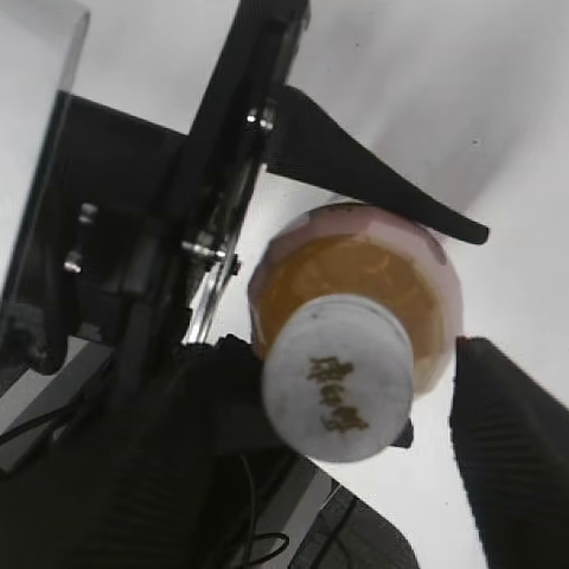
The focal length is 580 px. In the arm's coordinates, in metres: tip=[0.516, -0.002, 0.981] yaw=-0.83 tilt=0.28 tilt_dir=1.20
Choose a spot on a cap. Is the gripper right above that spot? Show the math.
Cap: at (338, 377)
Spot straight below the gripper: (335, 385)
Offset right in the image ≈ 0.002 m
Offset up in the image ≈ 0.005 m
Image right, in the arm's axes = (cos(yaw), sin(yaw)) = (cos(-0.83), sin(-0.83)) = (0.675, -0.738)
Image up, in the arm's axes = (-sin(yaw), cos(yaw)) = (0.738, 0.675)
Move = offset right * image right + offset up * image up = 0.002 * (0.675, -0.738) + 0.005 * (0.738, 0.675) = (0.005, 0.002) m
New position = tip + move = (0.516, -0.002) + (0.005, 0.002) = (0.521, 0.000) m
Distance to move = sqrt(0.005^2 + 0.002^2) = 0.005 m
Lined up (within 0.02 m)? 0.005 < 0.02, so yes
